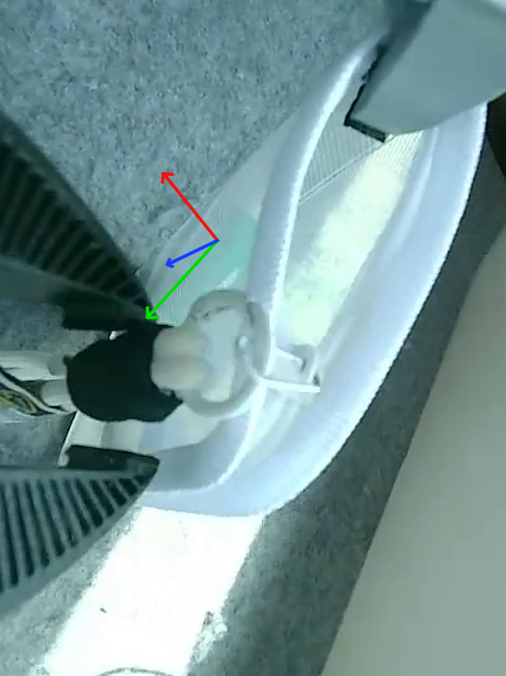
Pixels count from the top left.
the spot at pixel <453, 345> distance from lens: 582 millimetres.
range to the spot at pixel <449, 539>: 440 millimetres.
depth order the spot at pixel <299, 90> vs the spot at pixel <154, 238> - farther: The spot at pixel <299, 90>.
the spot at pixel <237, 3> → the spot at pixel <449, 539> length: 411 millimetres.
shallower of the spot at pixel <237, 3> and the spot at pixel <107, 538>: The spot at pixel <107, 538>.
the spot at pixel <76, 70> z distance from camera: 300 millimetres.
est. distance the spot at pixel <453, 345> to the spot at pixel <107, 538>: 410 millimetres.
